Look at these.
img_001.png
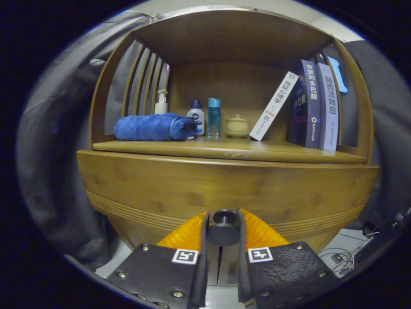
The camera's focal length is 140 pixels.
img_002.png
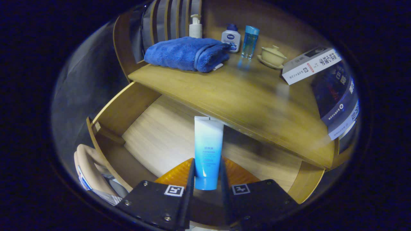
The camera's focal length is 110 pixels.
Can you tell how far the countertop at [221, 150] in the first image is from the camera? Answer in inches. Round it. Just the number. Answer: 7
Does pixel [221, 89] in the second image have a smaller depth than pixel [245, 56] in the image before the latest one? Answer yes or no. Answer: yes
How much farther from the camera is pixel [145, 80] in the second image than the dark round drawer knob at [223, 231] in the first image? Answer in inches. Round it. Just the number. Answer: 2
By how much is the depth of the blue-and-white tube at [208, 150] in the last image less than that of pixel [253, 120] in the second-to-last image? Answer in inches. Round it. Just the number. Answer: 15
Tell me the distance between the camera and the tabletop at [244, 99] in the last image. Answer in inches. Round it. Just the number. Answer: 6
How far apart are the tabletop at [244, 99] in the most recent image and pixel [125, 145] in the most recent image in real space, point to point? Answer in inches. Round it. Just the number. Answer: 11
